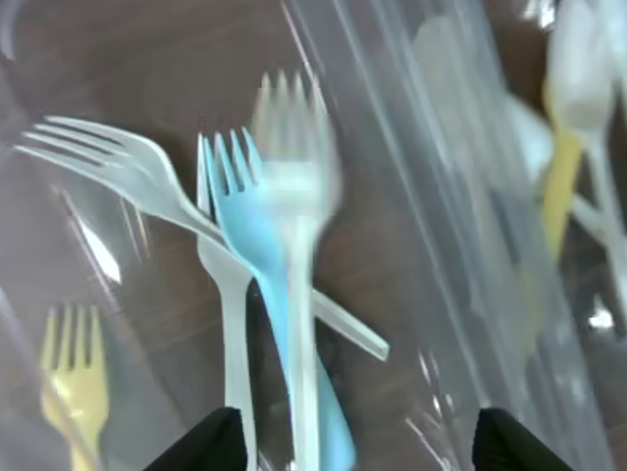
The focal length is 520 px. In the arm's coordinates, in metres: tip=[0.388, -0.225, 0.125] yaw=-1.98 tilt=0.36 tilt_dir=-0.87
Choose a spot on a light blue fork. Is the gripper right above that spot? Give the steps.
Light blue fork: pixel (272, 272)
Spot straight below the gripper: (310, 286)
Gap right in the image ≈ -0.016 m
Gap up in the image ≈ 0.007 m
Image right, in the arm's axes = (cos(yaw), sin(yaw)) = (cos(-1.98), sin(-1.98)) = (-0.398, -0.917)
Image up, in the arm's axes = (-sin(yaw), cos(yaw)) = (0.917, -0.398)
Move = gap right · image right + gap up · image up = -0.016 · (-0.398, -0.917) + 0.007 · (0.917, -0.398) = (0.013, 0.012) m
Goal = tip + move = (0.388, -0.225) + (0.013, 0.012) = (0.401, -0.213) m
Length of the move = √(0.013² + 0.012²) = 0.018 m
Lined up (within 0.02 m)? 0.018 < 0.02, so yes
